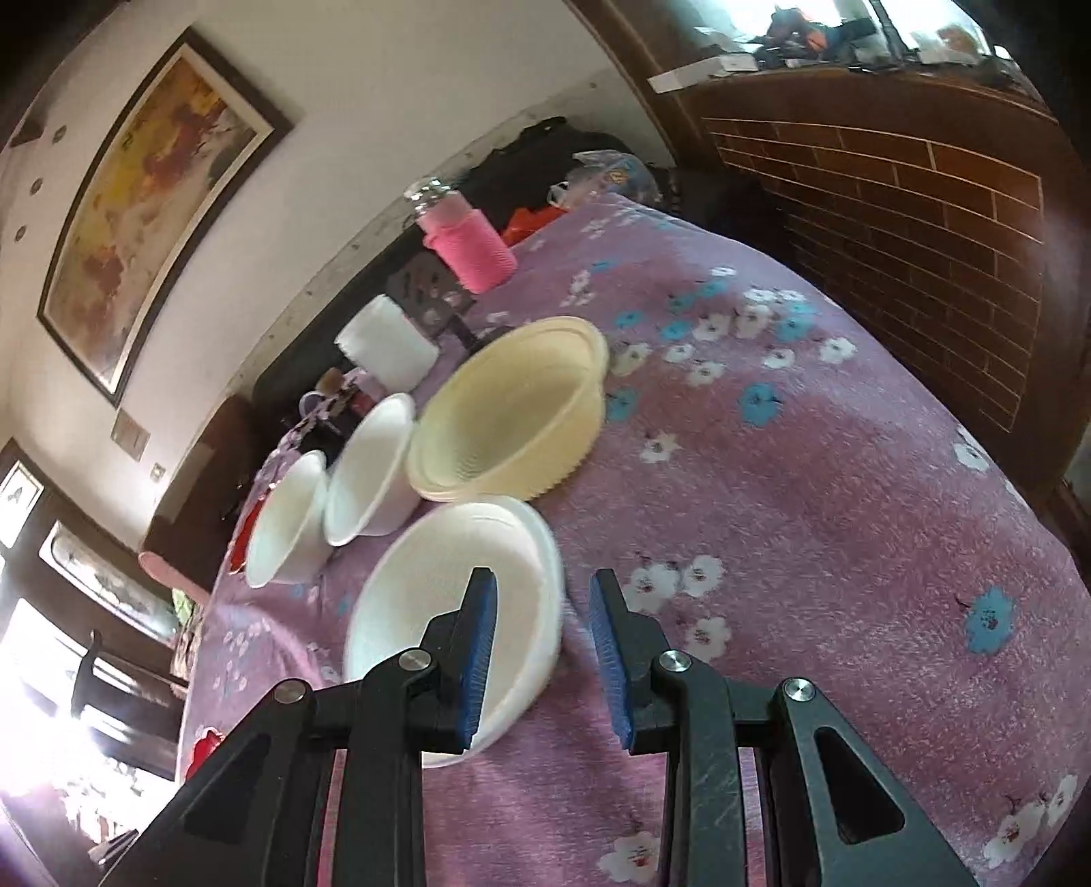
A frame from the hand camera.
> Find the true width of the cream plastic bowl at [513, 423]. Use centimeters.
~13.5 centimeters.
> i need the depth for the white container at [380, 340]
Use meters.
~0.440 meters.
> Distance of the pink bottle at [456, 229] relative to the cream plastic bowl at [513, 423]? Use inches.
~13.1 inches.
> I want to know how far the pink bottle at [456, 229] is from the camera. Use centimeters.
~47.0 centimeters.
